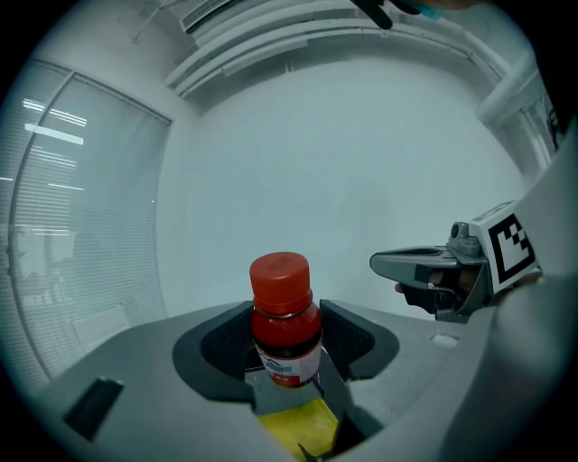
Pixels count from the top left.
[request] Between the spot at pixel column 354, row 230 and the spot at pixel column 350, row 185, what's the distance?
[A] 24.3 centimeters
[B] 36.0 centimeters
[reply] A
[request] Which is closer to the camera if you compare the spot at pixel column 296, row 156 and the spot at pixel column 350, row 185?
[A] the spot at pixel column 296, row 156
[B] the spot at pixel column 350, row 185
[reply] B
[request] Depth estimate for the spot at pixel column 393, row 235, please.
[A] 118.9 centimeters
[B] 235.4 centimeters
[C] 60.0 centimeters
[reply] C
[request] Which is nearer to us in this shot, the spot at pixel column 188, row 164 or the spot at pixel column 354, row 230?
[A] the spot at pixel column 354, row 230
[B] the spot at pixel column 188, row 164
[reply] A
